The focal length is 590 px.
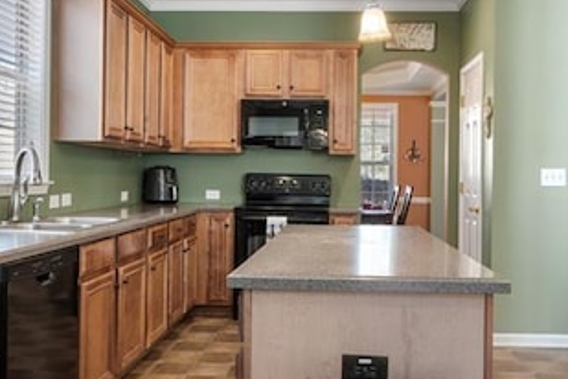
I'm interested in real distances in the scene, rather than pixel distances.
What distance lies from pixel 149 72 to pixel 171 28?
118 cm

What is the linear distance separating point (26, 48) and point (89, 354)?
184 cm

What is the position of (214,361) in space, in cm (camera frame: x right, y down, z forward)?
(-44, 110, 381)

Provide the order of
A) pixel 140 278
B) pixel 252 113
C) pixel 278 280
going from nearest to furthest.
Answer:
1. pixel 278 280
2. pixel 140 278
3. pixel 252 113

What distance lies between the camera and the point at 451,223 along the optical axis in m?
6.02

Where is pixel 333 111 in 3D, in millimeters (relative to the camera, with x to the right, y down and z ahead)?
(448, -693, 5207)

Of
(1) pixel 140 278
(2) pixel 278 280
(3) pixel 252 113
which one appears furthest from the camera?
(3) pixel 252 113

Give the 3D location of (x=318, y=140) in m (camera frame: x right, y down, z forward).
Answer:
(0.32, -0.43, 5.18)

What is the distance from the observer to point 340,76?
5.19 meters

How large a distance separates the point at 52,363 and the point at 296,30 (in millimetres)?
3959

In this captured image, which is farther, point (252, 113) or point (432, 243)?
point (252, 113)

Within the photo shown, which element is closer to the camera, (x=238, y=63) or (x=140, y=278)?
(x=140, y=278)

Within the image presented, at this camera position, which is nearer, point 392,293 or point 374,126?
point 392,293

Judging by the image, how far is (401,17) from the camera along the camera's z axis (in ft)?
17.8

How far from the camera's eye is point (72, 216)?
395 centimetres

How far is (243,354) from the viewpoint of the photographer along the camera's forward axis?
159 centimetres

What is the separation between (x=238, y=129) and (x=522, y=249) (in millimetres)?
2596

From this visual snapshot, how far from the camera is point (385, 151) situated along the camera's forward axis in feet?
32.9

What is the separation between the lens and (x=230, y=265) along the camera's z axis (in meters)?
4.90

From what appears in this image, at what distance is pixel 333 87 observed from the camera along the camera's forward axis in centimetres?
520

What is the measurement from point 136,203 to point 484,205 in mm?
2998

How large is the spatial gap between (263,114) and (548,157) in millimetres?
2407

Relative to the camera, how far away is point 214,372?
3.59 m
